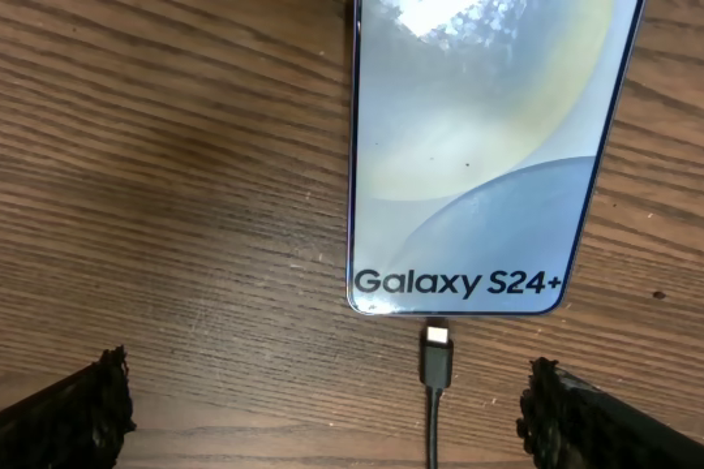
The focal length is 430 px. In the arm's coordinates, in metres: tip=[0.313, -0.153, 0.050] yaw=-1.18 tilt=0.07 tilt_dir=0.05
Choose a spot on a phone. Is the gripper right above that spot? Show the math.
Phone: at (488, 143)
Where the gripper would land: (327, 266)
Offset right in the picture: about 0.047 m
Offset up in the picture: about 0.046 m
Picture right, in the arm's axes = (cos(yaw), sin(yaw)) = (cos(-1.18), sin(-1.18)) = (0.381, -0.925)
Picture up, in the arm's axes = (-sin(yaw), cos(yaw)) = (0.925, 0.381)
Move = offset right * picture right + offset up * picture up = 0.047 * (0.381, -0.925) + 0.046 * (0.925, 0.381) = (0.060, -0.026) m
Target = tip + move = (0.313, -0.153) + (0.060, -0.026) = (0.373, -0.179) m
Length of the move = sqrt(0.060^2 + (-0.026)^2) = 0.065 m
Lined up (within 0.02 m)? 0.065 >= 0.02, so no
